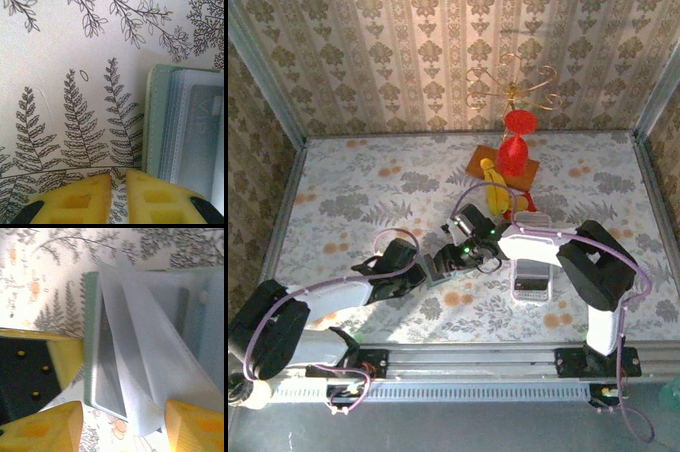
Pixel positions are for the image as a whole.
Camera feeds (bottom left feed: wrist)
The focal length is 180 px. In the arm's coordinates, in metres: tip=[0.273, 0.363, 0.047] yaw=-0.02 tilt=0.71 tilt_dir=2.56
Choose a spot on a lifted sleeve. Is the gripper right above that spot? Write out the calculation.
Lifted sleeve: at (134, 354)
Spot straight below the gripper: (139, 399)
Offset right in the image ≈ -0.005 m
Offset up in the image ≈ 0.026 m
Image right, in the arm's axes = (cos(yaw), sin(yaw)) = (cos(-0.02), sin(-0.02)) = (1.000, -0.020)
Image up, in the arm's axes = (-sin(yaw), cos(yaw)) = (0.020, 1.000)
Move = offset right × image right + offset up × image up = -0.005 × (1.000, -0.020) + 0.026 × (0.020, 1.000) = (-0.004, 0.026) m
New position = tip + move = (0.273, 0.363) + (-0.004, 0.026) = (0.269, 0.389) m
Distance to move = √((-0.004)² + 0.026²) = 0.026 m
Lined up (within 0.02 m)? 0.026 ≥ 0.02, so no
